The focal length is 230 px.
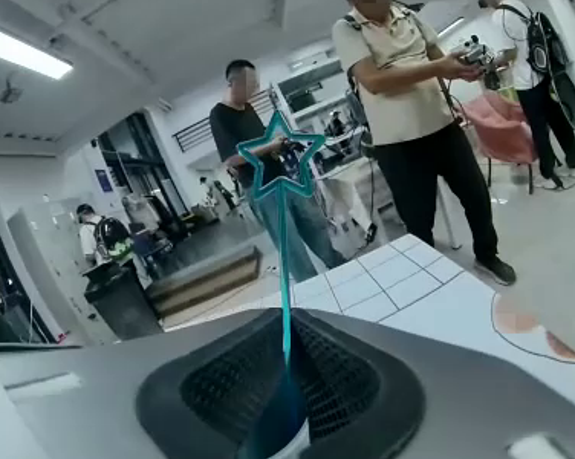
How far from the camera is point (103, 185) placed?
322.7cm

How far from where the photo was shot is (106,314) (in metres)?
0.33

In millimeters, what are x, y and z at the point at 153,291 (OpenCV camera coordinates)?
(-1751, 857, 2831)

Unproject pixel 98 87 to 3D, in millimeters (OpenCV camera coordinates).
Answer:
(-2234, -1563, 1937)

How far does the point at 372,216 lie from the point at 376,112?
551mm

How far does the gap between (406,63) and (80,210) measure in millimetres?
3430

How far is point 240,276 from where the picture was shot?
255.3cm

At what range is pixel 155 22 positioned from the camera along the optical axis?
4.950 feet

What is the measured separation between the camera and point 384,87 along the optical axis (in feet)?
2.53

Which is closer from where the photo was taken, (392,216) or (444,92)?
(444,92)

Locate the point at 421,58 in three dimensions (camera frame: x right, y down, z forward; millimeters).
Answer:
(567, -692, 724)

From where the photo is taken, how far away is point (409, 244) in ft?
1.31

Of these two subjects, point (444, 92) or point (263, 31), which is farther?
point (263, 31)

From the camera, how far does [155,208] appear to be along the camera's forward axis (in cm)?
441.2

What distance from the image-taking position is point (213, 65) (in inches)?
97.55

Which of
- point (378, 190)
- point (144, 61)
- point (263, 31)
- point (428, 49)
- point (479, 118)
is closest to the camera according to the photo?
point (428, 49)

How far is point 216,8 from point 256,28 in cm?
80.6

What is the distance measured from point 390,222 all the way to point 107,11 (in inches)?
128.37

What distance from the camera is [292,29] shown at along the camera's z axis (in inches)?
97.12

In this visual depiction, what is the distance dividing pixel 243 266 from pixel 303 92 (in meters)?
2.08

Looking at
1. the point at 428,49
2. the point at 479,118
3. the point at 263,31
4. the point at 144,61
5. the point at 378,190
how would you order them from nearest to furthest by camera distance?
the point at 428,49
the point at 378,190
the point at 479,118
the point at 144,61
the point at 263,31

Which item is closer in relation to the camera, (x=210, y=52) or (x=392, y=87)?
(x=392, y=87)

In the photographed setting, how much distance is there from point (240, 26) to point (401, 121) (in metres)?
2.67
